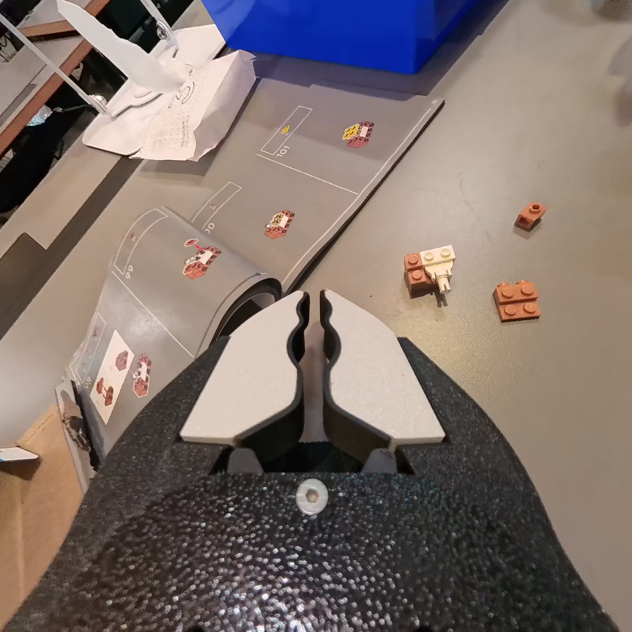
Find the depth of point (212, 151). Answer in cm. -> Around 27 cm
For this image, determine the depth of point (174, 447). Answer in cm. -> Around 6 cm
Not the pixel distance, the real one: how far is point (6, 31) from point (180, 9), in cm? -> Around 213 cm
